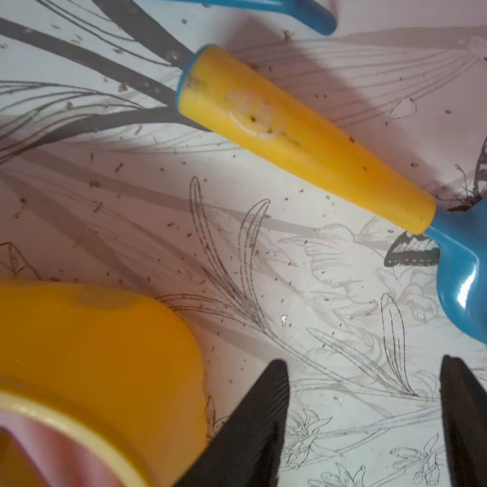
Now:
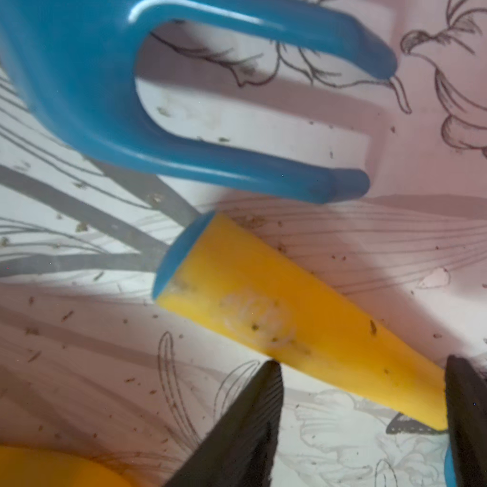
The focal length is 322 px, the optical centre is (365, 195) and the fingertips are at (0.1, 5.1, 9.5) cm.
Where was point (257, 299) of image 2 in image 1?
[252, 96]
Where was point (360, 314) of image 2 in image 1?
[340, 131]
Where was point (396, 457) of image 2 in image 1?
[397, 290]
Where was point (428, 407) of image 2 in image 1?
[409, 210]
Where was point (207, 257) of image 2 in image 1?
[211, 62]
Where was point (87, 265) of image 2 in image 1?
[129, 120]
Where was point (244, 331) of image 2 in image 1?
[245, 122]
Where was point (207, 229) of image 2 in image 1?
[211, 49]
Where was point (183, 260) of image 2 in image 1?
[196, 66]
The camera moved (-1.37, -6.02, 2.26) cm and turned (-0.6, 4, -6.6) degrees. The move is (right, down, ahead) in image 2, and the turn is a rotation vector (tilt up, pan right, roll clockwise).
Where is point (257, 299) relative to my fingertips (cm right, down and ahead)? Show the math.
Match in image 1: (252, 96)
Lens distortion: small
Corrected for the turn = (252, 96) rotated by (0.6, -4, 6.6) degrees = (239, 76)
Disparity in y = 76 − 299 = -223 px
Pixels from centre = 76 − 195 = -119 px
Depth = (focal length × move down − pixels from centre × move ahead) ÷ disparity = (322 × (-6.02) − (-119) × 2.26) ÷ (-223) = (-1938.44 − (-268.94)) ÷ (-223) = -1669.5 ÷ (-223) = 7.5 cm
Right of the camera ≈ -2.5 cm
Down from the camera ≈ 2.2 cm
Offset = (right, down, depth) − fingertips = (-2.5, 2.2, 7.5) − (0.1, 5.1, 9.5) = (-2.6, -2.9, -2.0) cm
If I closed now, would that point be between the fingertips? no
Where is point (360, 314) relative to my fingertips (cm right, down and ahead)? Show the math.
Match in image 1: (340, 131)
Lens distortion: small
Corrected for the turn = (340, 131) rotated by (0.6, -4, 6.6) degrees = (325, 123)
Disparity in y = 123 − 314 = -191 px
Pixels from centre = 123 − 195 = -72 px
Depth = (focal length × move down − pixels from centre × move ahead) ÷ disparity = (322 × (-6.02) − (-72) × 2.26) ÷ (-191) = (-1938.44 − (-162.72)) ÷ (-191) = -1775.72 ÷ (-191) = 9.3 cm
Right of the camera ≈ -0.2 cm
Down from the camera ≈ 3.2 cm
Offset = (right, down, depth) − fingertips = (-0.2, 3.2, 9.3) − (0.1, 5.1, 9.5) = (-0.3, -1.9, -0.2) cm
If I closed now, would that point be between the fingertips? maybe
